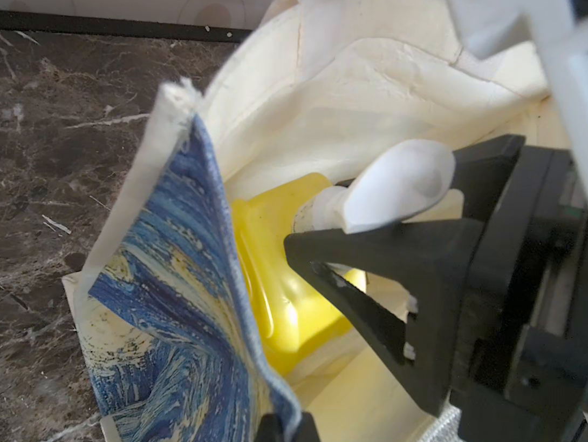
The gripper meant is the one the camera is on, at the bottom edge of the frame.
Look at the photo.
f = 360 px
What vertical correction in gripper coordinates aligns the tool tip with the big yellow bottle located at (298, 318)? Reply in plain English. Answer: The TCP, moving up or down in the gripper frame to center on the big yellow bottle located at (298, 318), needs to go 2.4 cm down.
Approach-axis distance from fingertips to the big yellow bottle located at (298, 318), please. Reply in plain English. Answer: The approach depth from the fingertips to the big yellow bottle located at (298, 318) is about 7.1 cm.
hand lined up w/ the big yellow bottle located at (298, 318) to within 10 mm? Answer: no
